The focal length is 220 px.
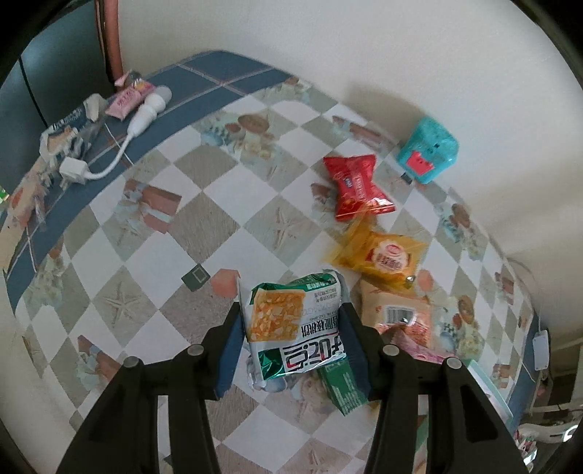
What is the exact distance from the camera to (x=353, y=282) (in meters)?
0.239

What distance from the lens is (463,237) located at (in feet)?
1.016

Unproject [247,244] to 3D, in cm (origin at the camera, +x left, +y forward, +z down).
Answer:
(4.5, 23.0, -0.6)

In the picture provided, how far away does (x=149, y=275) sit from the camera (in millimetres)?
196

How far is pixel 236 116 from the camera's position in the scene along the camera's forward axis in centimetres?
29.6

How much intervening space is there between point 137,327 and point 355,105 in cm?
49.8

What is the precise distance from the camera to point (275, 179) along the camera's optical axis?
266mm

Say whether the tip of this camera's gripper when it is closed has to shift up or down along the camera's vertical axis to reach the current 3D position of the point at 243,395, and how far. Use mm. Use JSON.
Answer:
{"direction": "down", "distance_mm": 101}

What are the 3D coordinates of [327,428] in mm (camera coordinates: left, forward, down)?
(-38, 175, 183)

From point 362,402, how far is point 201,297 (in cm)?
18.5

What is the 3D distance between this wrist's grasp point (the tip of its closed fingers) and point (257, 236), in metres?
0.121

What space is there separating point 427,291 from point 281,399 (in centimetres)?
22.2

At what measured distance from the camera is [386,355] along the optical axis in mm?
70

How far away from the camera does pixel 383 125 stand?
0.360 metres

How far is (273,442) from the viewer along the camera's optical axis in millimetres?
161

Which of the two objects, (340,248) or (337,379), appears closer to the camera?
(337,379)

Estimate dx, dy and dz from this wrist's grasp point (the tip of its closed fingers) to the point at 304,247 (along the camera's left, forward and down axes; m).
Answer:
(-0.015, 0.111, -0.038)

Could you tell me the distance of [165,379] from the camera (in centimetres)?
6.1

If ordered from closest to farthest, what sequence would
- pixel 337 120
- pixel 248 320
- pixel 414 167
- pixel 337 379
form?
pixel 248 320
pixel 337 379
pixel 414 167
pixel 337 120

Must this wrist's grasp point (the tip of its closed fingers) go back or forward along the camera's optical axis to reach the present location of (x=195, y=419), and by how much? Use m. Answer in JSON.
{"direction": "back", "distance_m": 0.087}

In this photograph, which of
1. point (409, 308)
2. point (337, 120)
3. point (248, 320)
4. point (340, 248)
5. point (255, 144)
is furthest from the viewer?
point (337, 120)

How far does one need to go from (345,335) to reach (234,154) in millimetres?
258

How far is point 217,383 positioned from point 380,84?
46.1cm

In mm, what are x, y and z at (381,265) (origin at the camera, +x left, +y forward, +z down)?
(-91, 212, 15)

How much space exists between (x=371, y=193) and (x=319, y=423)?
0.261m

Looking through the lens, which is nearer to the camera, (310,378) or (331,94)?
(310,378)
